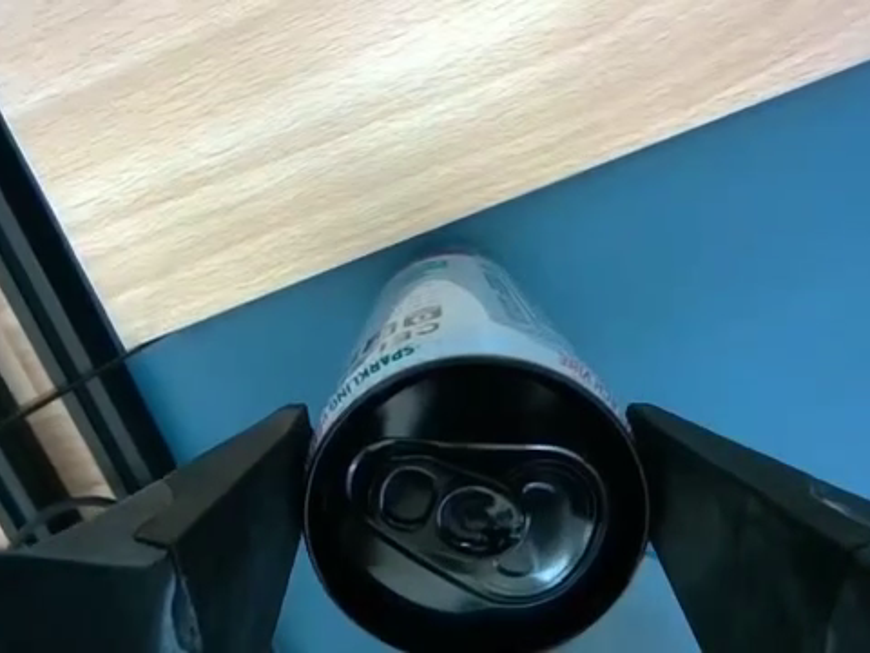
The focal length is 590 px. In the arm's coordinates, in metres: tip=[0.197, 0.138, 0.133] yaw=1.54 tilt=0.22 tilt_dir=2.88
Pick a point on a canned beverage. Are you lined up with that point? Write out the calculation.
Canned beverage: at (475, 488)
Going straight down, the gripper lands at: (469, 435)
Error right in the image ≈ -0.002 m
Error up in the image ≈ -0.002 m
Image right, in the arm's axes = (cos(yaw), sin(yaw)) = (cos(1.54), sin(1.54)) = (0.031, 1.000)
Image up, in the arm's axes = (-sin(yaw), cos(yaw)) = (-1.000, 0.031)
Move = error right · image right + error up · image up = -0.002 · (0.031, 1.000) + (-0.002) · (-1.000, 0.031) = (0.002, -0.002) m
Goal = tip + move = (0.197, 0.138) + (0.002, -0.002) = (0.199, 0.136) m
Distance to move = √(0.002² + (-0.002)²) = 0.003 m
Lined up (within 0.02 m)? 0.003 < 0.02, so yes
